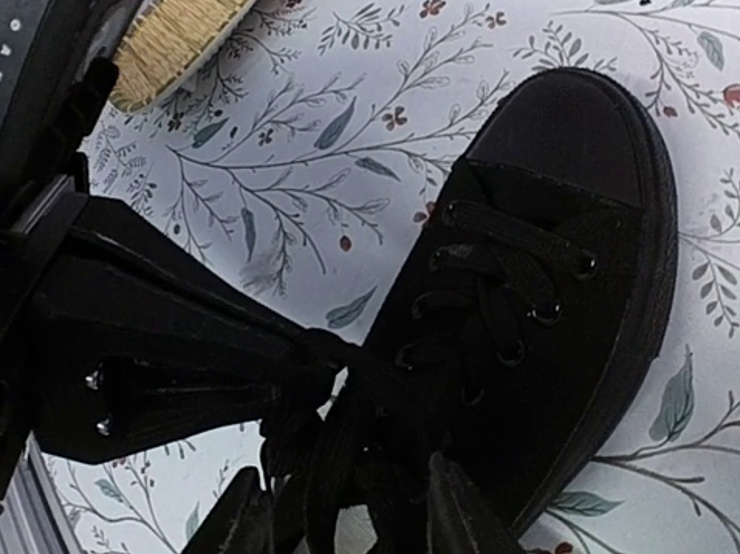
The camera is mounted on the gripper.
If the goal is clearance from the shoe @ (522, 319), is the correct sideways move for the gripper right or left?
Answer: left
Does a forward translation of 3 cm leave the gripper's fingertips short of the point level with the shoe?
Answer: yes
